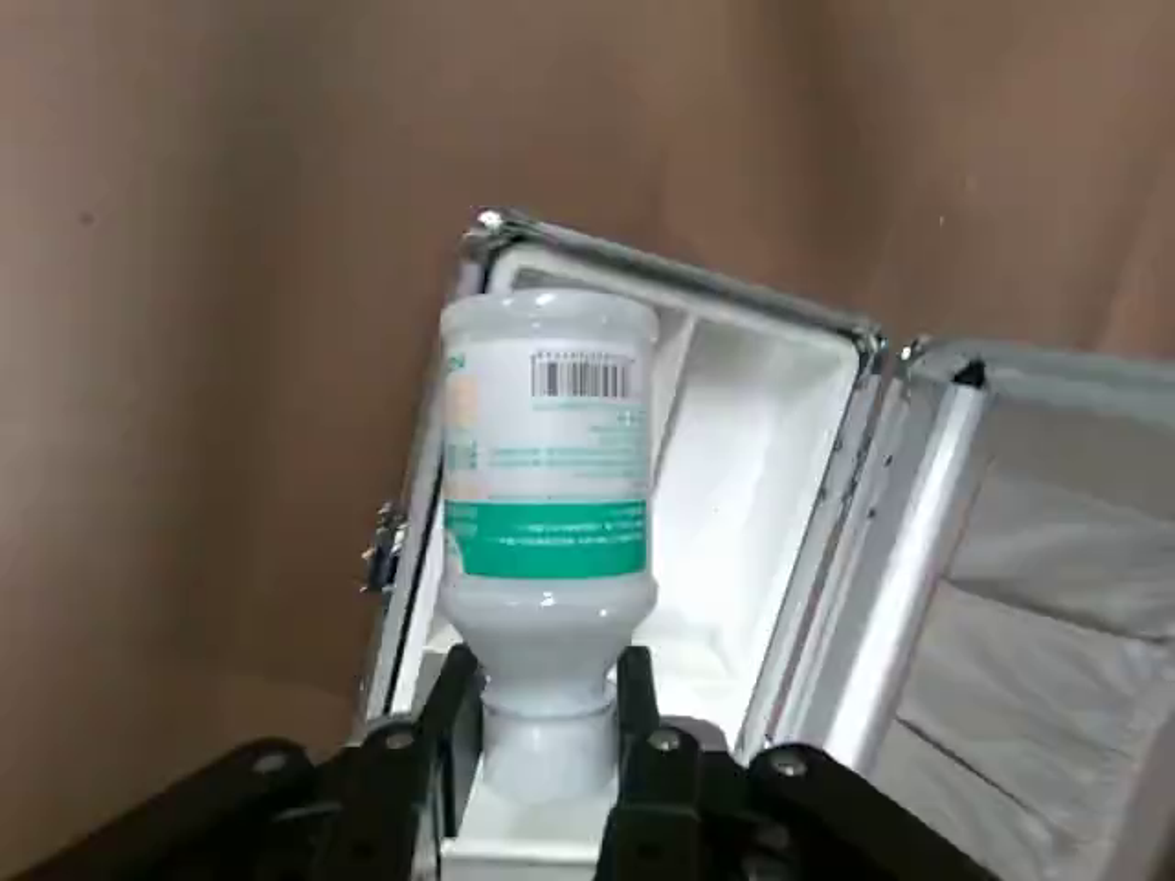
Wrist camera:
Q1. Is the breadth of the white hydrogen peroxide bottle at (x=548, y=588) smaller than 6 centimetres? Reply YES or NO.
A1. YES

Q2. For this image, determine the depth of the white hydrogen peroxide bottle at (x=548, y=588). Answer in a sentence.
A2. Relative to the camera, the white hydrogen peroxide bottle at (x=548, y=588) sits at a depth of 13.0 centimetres.

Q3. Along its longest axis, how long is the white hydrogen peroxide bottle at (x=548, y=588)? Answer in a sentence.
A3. The estimated length of the white hydrogen peroxide bottle at (x=548, y=588) is 9.8 centimetres.

